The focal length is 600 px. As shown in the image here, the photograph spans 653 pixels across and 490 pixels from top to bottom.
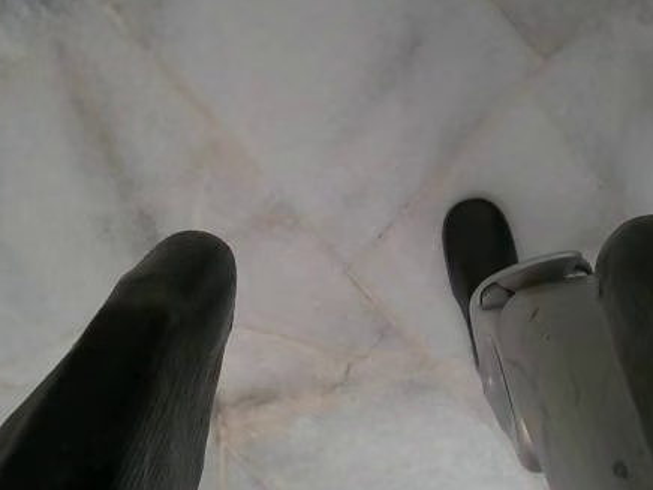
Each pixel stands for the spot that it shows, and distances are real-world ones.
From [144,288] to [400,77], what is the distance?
53.8 centimetres

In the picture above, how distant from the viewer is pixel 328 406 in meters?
0.640

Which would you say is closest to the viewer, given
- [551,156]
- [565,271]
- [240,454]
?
[565,271]

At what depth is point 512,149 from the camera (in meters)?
0.573

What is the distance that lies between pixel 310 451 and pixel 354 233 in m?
0.242

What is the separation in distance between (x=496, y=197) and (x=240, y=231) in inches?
10.40

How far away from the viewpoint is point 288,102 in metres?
0.606

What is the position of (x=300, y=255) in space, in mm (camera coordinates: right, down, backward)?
(-25, 11, -626)

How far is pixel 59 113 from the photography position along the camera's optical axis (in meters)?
0.652

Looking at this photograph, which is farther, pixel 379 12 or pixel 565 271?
pixel 379 12

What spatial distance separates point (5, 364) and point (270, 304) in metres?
0.324

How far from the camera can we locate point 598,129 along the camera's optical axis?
55.7 cm

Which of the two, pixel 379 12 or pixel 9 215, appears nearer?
pixel 379 12

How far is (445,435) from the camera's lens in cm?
62.0

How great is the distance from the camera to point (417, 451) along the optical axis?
2.061ft

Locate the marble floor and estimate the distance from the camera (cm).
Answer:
(340, 72), 59.2 cm

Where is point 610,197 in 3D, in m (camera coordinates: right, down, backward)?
(0.278, -0.047, -0.564)

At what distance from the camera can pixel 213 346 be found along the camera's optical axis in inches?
3.56
